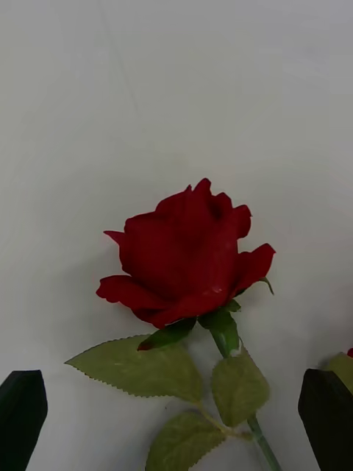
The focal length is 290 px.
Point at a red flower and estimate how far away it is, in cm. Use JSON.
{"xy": [189, 252], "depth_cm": 13.2}
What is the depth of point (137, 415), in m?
0.167
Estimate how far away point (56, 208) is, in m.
0.179
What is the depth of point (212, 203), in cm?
14.4
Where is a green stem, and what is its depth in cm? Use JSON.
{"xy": [253, 422], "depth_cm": 17.9}
